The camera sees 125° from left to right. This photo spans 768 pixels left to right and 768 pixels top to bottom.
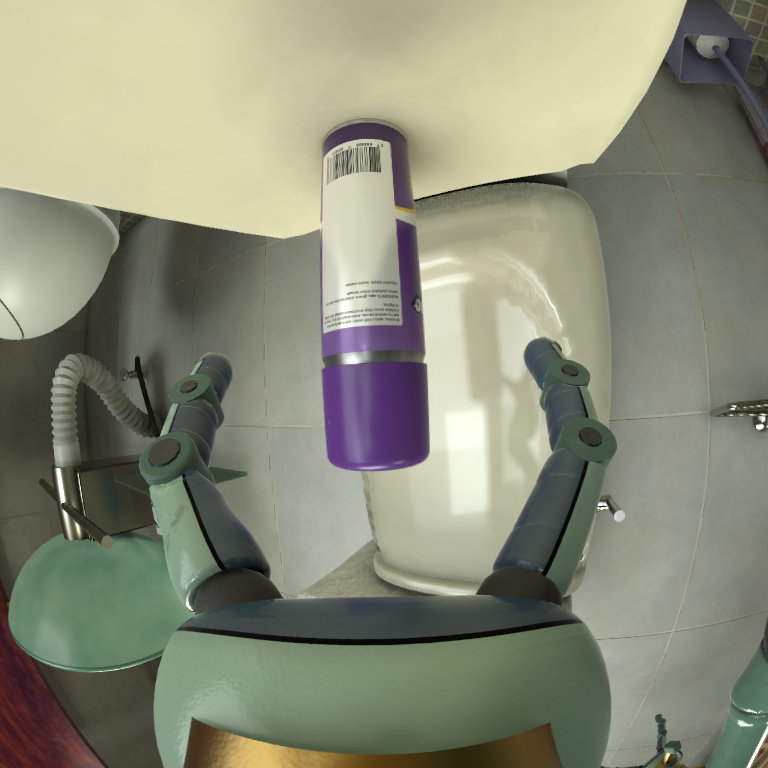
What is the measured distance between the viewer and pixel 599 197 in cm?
36.4

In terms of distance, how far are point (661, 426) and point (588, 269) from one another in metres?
0.254

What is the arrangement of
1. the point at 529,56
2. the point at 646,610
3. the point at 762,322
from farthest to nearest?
the point at 646,610 → the point at 762,322 → the point at 529,56

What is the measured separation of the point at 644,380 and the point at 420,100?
1.303 feet

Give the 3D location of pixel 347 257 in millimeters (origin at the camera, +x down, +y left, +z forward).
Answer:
(-52, 15, 137)

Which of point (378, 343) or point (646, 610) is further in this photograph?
point (646, 610)

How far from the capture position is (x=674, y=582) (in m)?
0.311

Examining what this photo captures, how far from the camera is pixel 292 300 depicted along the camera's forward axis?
0.563 m

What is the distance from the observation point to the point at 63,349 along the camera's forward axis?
0.918 m

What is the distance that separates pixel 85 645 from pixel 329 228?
63.1 cm

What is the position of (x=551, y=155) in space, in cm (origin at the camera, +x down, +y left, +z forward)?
(-13.5, -9.9, 16.1)

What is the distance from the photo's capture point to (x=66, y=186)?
0.420ft

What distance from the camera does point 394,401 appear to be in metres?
0.135

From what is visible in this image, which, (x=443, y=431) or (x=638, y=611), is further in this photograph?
(x=638, y=611)

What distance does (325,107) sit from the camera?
126mm

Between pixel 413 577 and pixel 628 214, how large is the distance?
1.662 feet

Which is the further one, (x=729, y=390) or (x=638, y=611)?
(x=638, y=611)

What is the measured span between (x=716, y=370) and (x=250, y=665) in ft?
1.697

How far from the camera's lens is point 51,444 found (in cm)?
85.1

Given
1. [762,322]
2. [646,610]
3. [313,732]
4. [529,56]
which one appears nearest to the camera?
[313,732]

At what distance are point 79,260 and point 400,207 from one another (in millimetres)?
418

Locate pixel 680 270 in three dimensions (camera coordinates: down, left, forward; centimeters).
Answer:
(-14.6, -38.1, 32.2)

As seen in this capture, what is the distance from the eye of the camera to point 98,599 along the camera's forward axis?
1.124 feet
